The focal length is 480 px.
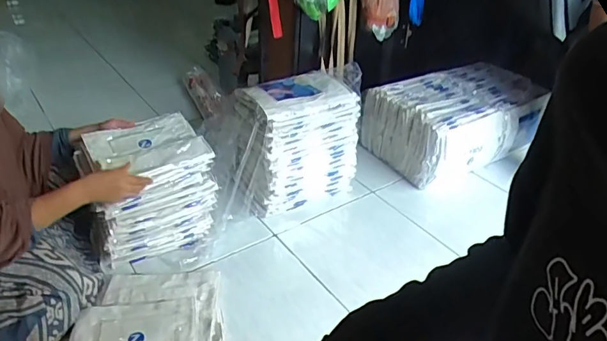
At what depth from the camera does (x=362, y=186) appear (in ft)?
5.240

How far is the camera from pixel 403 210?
5.222ft

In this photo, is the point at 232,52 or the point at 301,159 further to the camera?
the point at 232,52

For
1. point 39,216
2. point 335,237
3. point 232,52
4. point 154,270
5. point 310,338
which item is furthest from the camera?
point 232,52

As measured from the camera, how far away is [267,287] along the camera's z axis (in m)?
1.317

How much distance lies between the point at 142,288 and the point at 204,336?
229mm

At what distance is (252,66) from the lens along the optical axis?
1957mm

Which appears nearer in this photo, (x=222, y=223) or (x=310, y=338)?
(x=310, y=338)

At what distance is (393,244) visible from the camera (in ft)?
4.944

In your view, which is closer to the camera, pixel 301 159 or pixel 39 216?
pixel 39 216

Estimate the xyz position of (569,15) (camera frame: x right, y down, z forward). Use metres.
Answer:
(1.023, -0.596, 1.838)

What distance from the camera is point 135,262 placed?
4.357 feet

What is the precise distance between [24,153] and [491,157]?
1.452 meters

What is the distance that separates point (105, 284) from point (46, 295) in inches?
8.10

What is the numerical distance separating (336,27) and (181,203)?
0.744 m

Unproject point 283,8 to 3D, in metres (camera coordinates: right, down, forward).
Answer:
(-0.060, -0.481, 1.420)

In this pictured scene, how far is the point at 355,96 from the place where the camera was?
1.408 meters

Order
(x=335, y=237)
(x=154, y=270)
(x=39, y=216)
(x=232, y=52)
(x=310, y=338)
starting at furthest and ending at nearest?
(x=232, y=52) → (x=335, y=237) → (x=154, y=270) → (x=310, y=338) → (x=39, y=216)

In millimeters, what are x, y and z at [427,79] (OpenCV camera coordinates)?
(449, -331, 1737)

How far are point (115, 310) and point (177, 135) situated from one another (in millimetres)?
483

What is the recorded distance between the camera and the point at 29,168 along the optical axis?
1.350 meters

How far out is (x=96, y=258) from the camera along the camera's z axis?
1341 mm

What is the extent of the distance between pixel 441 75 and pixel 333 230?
2.403 ft
